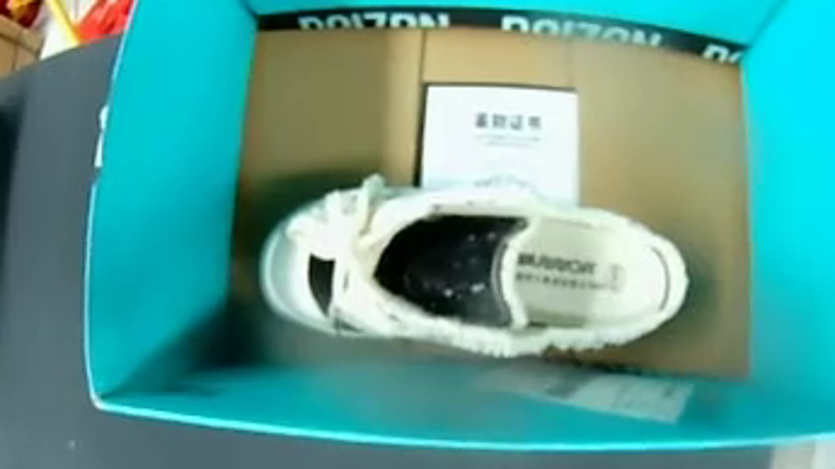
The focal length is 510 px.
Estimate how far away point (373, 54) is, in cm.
34.2
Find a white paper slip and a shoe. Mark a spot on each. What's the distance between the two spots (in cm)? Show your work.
White paper slip: at (482, 131), depth ≈ 34.6 cm
Shoe: at (487, 269), depth ≈ 25.7 cm
Gap in the image plane ≈ 10.6 cm
Depth gap = 34.6 − 25.7 = 8.9 cm
Distance = √(gap in the image plane² + depth gap²) = √(10.6² + 8.9²) = 13.8 cm
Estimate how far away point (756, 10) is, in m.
0.28
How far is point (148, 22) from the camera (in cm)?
20.4
